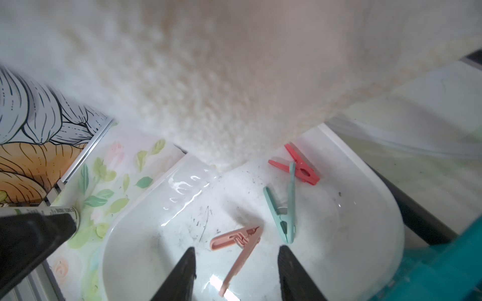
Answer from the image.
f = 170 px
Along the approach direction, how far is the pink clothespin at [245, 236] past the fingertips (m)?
0.07 m.

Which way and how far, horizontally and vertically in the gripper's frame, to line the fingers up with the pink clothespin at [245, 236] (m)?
Right by 0.01 m, then down by 0.07 m.

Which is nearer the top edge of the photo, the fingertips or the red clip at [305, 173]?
The red clip at [305, 173].

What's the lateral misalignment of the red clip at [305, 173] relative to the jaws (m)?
Right by 0.07 m.

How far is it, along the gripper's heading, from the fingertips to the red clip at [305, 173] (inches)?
4 in.

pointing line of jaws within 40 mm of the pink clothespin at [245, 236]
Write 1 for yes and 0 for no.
0

